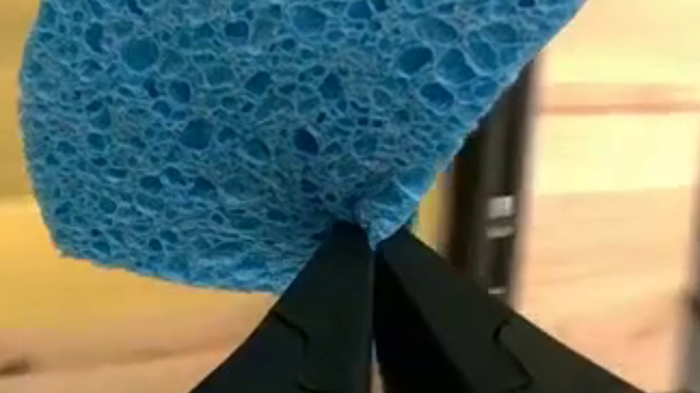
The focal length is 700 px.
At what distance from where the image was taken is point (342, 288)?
8.2 centimetres

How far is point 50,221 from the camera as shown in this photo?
0.377ft

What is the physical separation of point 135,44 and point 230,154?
2.1 cm

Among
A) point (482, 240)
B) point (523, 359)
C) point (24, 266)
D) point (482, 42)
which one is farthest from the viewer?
point (482, 240)

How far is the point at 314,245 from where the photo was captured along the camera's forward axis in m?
0.11

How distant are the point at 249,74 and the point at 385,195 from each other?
2.7 cm

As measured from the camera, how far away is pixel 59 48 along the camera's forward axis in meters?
0.09

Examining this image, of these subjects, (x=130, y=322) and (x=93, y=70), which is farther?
(x=130, y=322)

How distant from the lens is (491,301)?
0.08m

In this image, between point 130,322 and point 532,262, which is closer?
point 130,322

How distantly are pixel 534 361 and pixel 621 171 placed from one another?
24.9cm

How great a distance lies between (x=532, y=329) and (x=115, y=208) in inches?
2.72

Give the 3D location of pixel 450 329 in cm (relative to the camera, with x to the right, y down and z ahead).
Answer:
(1.0, 1.3, 7.2)

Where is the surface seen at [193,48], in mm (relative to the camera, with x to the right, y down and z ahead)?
(-21, -20, 92)

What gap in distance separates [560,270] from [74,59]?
0.23 metres

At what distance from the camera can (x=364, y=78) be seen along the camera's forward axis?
9.3 centimetres

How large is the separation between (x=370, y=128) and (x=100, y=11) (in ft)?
0.13

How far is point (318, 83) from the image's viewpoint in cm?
9.4

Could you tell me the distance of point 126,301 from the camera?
0.683 feet

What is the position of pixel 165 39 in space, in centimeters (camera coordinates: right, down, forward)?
(-2.5, -2.1, 9.2)

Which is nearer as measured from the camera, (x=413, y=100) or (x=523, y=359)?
(x=523, y=359)

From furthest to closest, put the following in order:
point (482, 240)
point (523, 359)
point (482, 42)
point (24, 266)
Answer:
point (482, 240), point (24, 266), point (482, 42), point (523, 359)

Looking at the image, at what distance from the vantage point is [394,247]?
0.315 ft
